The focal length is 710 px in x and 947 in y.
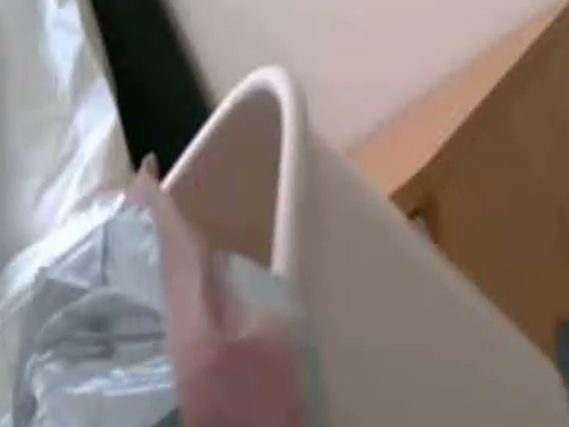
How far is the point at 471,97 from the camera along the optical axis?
0.458m

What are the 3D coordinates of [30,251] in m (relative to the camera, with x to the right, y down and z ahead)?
(-0.265, 0.032, 0.784)

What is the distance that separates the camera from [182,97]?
0.901 metres

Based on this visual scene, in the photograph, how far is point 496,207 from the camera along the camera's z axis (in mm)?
406

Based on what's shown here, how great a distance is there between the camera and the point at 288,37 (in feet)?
2.682

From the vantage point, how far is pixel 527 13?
0.637 metres

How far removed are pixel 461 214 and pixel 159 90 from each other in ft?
1.901

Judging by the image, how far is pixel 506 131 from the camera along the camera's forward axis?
433 millimetres

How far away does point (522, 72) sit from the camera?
1.523ft

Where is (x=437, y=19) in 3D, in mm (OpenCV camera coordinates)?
(151, -141, 694)

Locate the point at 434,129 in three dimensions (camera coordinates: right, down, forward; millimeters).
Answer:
(100, -41, 466)

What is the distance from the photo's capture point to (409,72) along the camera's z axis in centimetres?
73.3

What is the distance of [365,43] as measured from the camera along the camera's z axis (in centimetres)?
75.6
